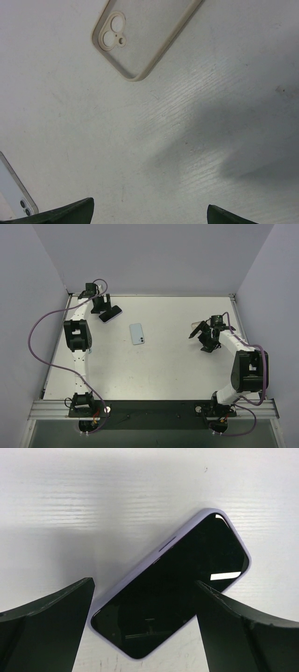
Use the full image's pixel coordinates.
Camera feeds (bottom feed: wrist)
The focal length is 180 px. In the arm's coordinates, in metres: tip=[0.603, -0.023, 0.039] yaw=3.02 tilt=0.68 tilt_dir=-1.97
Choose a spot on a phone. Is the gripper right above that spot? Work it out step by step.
Phone: pixel (172, 588)
Going straight down, the gripper lands at: (141, 581)
Gap right in the picture ≈ 0.027 m
Gap up in the picture ≈ -0.009 m
Picture right, in the arm's axes = (cos(yaw), sin(yaw)) = (cos(3.02), sin(3.02)) = (-0.993, 0.121)
Picture up, in the arm's axes = (-sin(yaw), cos(yaw)) = (-0.121, -0.993)
Move = gap right × picture right + gap up × picture up = 0.027 × (-0.993, 0.121) + (-0.009) × (-0.121, -0.993) = (-0.026, 0.012) m
Goal = tip + move = (0.603, -0.023) + (-0.026, 0.012) = (0.577, -0.011) m
Distance to move = √((-0.026)² + 0.012²) = 0.029 m
Lined up (within 0.02 m)? 0.029 ≥ 0.02, so no
